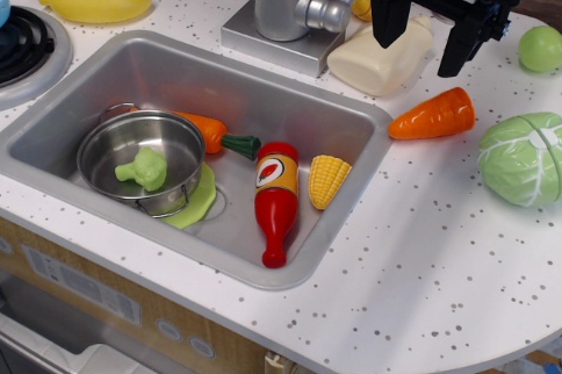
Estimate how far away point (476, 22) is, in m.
0.417
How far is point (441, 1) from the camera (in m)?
0.435
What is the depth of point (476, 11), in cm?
42.2
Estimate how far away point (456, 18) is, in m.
0.429
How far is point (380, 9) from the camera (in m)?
0.458
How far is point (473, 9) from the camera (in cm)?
42.2
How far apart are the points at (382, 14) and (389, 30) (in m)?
0.021
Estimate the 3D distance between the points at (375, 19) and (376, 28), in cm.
0.7
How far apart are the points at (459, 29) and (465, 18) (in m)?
0.009
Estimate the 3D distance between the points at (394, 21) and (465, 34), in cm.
6.3
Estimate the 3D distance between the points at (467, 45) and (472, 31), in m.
0.011
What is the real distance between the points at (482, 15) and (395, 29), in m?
0.078
